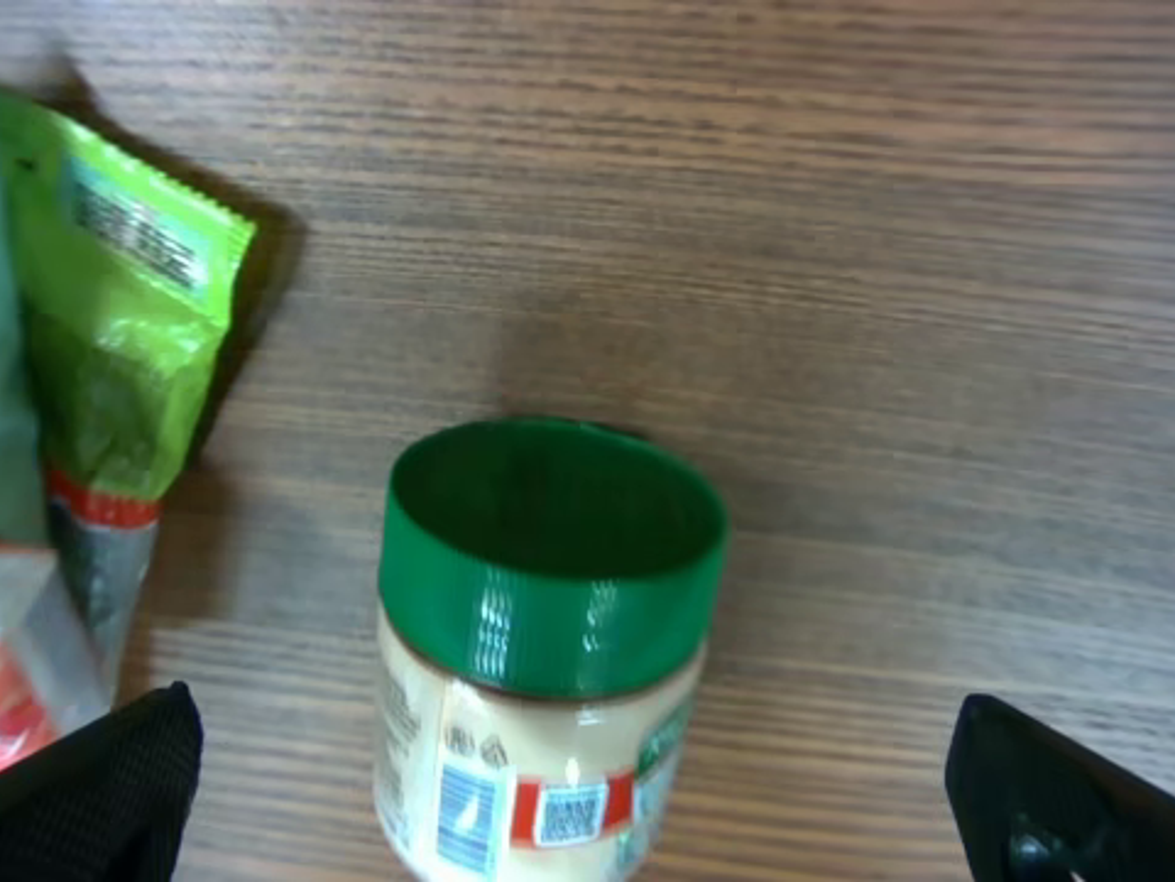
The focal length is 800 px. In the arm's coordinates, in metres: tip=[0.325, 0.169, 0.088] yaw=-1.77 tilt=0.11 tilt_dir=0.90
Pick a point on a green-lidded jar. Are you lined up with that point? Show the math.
Green-lidded jar: pixel (556, 525)
Spot straight below the gripper: (596, 565)
Error right in the image ≈ -0.007 m
Error up in the image ≈ 0.002 m
Image right, in the arm's axes = (cos(yaw), sin(yaw)) = (cos(-1.77), sin(-1.77)) = (-0.198, -0.980)
Image up, in the arm's axes = (-sin(yaw), cos(yaw)) = (0.980, -0.198)
Move = error right × image right + error up × image up = -0.007 × (-0.198, -0.980) + 0.002 × (0.980, -0.198) = (0.003, 0.006) m
New position = tip + move = (0.325, 0.169) + (0.003, 0.006) = (0.328, 0.175) m
Distance to move = √(0.003² + 0.006²) = 0.007 m
Lined up (within 0.02 m)? 0.007 < 0.02, so yes
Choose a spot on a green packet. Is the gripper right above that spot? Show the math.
Green packet: pixel (126, 246)
Spot straight below the gripper: (596, 565)
Error right in the image ≈ -0.107 m
Error up in the image ≈ 0.043 m
Image right, in the arm's axes = (cos(yaw), sin(yaw)) = (cos(-1.77), sin(-1.77)) = (-0.198, -0.980)
Image up, in the arm's axes = (-sin(yaw), cos(yaw)) = (0.980, -0.198)
Move = error right × image right + error up × image up = -0.107 × (-0.198, -0.980) + 0.043 × (0.980, -0.198) = (0.063, 0.096) m
New position = tip + move = (0.325, 0.169) + (0.063, 0.096) = (0.388, 0.265) m
Distance to move = √(0.063² + 0.096²) = 0.115 m
Lined up (within 0.02 m)? 0.115 ≥ 0.02, so no
